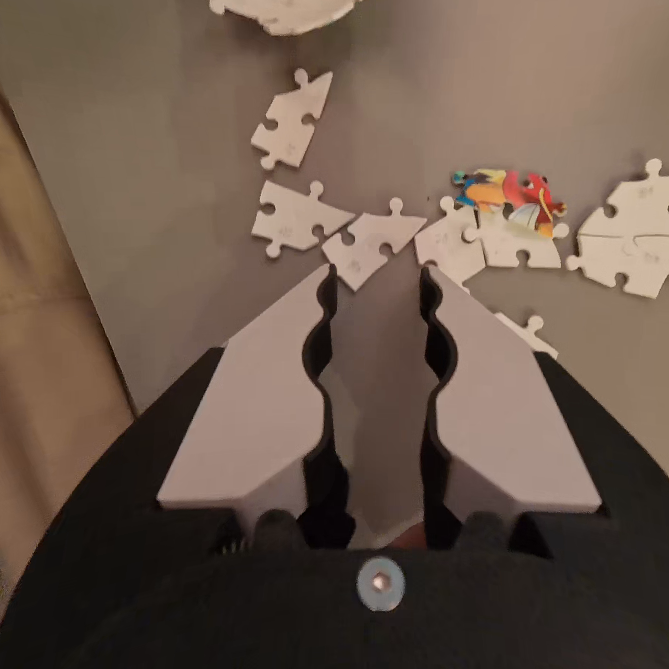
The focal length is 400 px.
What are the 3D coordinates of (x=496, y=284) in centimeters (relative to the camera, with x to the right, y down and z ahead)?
(6.6, -2.1, 15.2)

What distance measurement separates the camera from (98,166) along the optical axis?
18.3 centimetres

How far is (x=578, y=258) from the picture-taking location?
5.60 inches

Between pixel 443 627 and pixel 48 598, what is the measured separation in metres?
0.050

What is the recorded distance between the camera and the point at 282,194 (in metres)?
0.166

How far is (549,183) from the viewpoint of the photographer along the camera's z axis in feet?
0.483

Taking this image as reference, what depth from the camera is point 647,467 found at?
6.4 cm

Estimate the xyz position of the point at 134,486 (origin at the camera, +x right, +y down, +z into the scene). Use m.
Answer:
(-0.031, 0.024, 0.070)

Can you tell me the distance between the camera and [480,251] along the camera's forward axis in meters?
0.152

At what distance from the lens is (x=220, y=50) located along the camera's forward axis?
0.172 meters

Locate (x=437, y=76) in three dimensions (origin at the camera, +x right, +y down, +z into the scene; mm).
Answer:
(43, -108, 155)

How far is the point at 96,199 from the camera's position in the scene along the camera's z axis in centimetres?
18.4

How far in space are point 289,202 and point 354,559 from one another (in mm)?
142

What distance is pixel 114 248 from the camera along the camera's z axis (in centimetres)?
18.3
